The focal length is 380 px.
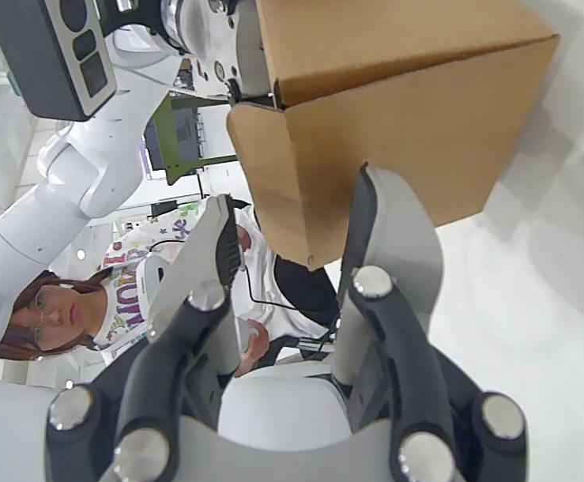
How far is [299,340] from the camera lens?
35.87 inches

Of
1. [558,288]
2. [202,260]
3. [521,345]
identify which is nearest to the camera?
[202,260]

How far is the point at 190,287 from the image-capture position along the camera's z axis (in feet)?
0.307

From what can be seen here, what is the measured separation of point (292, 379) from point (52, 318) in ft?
1.861

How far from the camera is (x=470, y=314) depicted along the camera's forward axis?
211mm

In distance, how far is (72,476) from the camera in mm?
63

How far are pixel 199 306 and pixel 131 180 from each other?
0.477 m

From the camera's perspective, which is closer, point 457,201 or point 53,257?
point 457,201

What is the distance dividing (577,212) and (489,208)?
45 mm

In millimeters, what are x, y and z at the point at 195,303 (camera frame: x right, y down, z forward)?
(-22, 13, 86)

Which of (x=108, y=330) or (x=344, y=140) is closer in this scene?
(x=344, y=140)

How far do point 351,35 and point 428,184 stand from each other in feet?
0.205

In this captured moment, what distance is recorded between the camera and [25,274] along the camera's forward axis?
20.59 inches

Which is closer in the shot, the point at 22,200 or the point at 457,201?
the point at 457,201

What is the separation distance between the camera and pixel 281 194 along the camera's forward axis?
13.0 cm

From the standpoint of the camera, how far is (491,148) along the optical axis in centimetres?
13.6

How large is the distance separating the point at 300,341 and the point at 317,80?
0.861 m

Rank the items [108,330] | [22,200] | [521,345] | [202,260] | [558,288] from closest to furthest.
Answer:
[202,260]
[558,288]
[521,345]
[22,200]
[108,330]

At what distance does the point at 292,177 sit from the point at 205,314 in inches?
2.05

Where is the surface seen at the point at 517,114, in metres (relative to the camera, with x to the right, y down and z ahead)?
(0.080, -0.045, 0.126)

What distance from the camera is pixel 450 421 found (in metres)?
0.064

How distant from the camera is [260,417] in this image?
50.1 cm

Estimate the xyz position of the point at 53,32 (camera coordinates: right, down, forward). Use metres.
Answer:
(-0.100, -0.086, 0.145)
